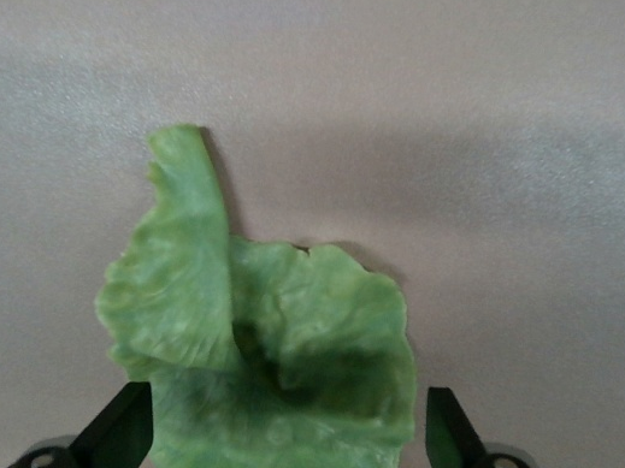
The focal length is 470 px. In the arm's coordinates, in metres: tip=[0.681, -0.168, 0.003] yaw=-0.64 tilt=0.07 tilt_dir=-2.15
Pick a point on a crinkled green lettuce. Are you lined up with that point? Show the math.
Crinkled green lettuce: pixel (273, 390)
Going straight down, the gripper lands at: (290, 403)
Gap right in the picture: about -0.006 m
Gap up in the picture: about 0.006 m
Picture right, in the arm's axes = (cos(yaw), sin(yaw)) = (cos(-0.64), sin(-0.64)) = (0.802, -0.597)
Picture up, in the arm's axes = (-sin(yaw), cos(yaw)) = (0.597, 0.802)
Move = gap right * picture right + gap up * picture up = -0.006 * (0.802, -0.597) + 0.006 * (0.597, 0.802) = (-0.001, 0.008) m
Target = tip + move = (0.681, -0.168) + (-0.001, 0.008) = (0.680, -0.160) m
Distance to move = sqrt((-0.001)^2 + 0.008^2) = 0.008 m
Lined up (within 0.02 m)? 0.008 < 0.02, so yes
